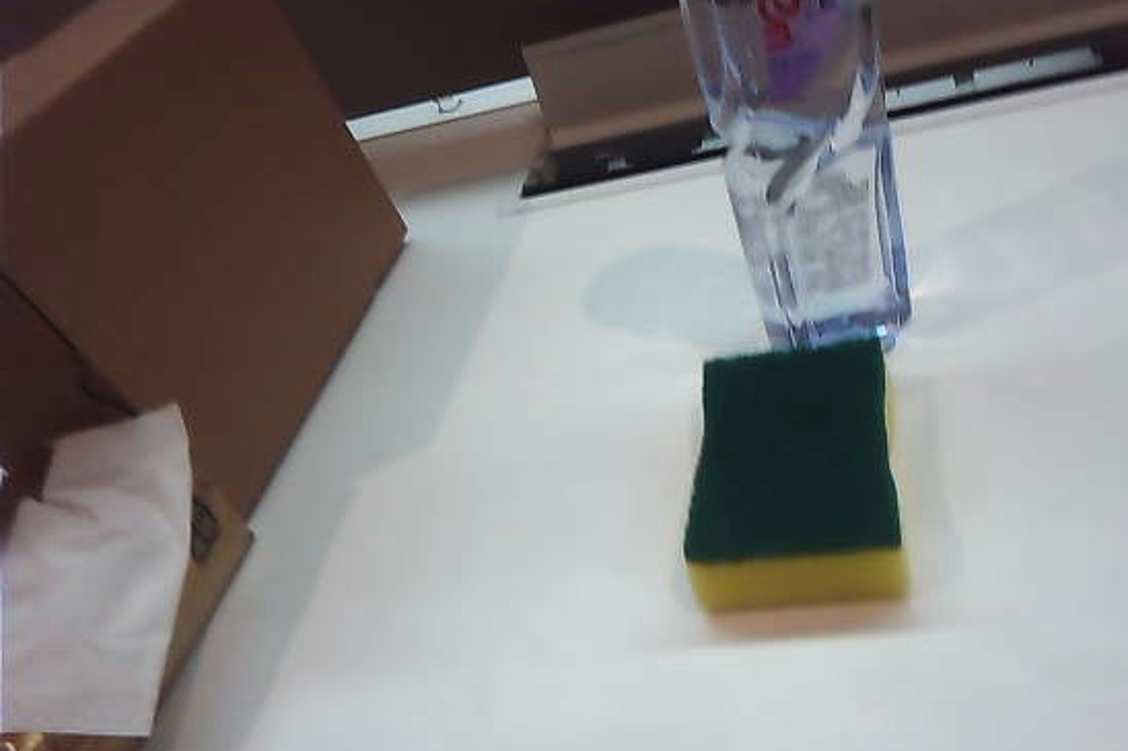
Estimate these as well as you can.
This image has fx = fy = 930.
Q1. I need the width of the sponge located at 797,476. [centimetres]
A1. approximately 6.6 cm

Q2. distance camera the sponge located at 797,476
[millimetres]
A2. approximately 312 mm

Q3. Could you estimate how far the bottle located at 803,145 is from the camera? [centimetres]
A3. approximately 32.1 cm

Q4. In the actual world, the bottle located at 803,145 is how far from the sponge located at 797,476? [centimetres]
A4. approximately 11.4 cm

